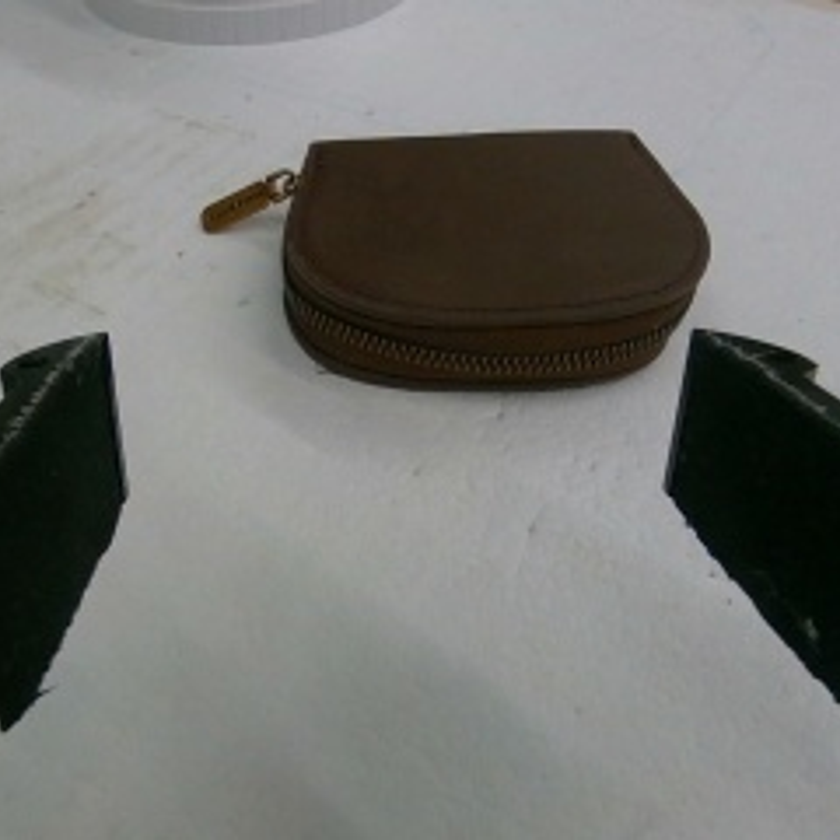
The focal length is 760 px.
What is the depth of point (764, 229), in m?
0.237
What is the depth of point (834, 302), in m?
0.214
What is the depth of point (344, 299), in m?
0.178
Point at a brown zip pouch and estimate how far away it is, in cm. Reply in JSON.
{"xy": [495, 257], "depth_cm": 18.5}
